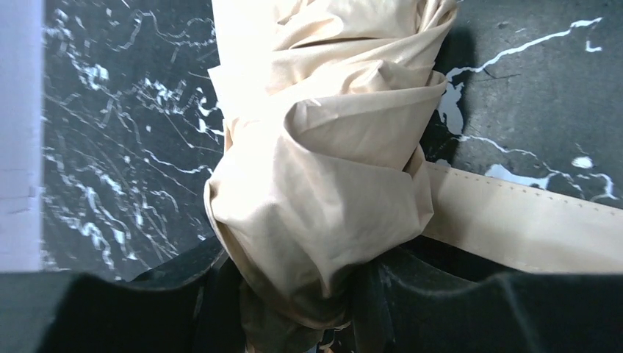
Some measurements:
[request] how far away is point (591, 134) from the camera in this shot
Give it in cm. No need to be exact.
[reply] 10
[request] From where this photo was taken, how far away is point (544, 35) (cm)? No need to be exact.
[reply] 10
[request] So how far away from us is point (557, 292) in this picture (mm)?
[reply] 32
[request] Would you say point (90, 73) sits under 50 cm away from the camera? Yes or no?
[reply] yes
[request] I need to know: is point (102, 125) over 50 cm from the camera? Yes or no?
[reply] no
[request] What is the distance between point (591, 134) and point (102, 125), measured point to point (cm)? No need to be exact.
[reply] 37
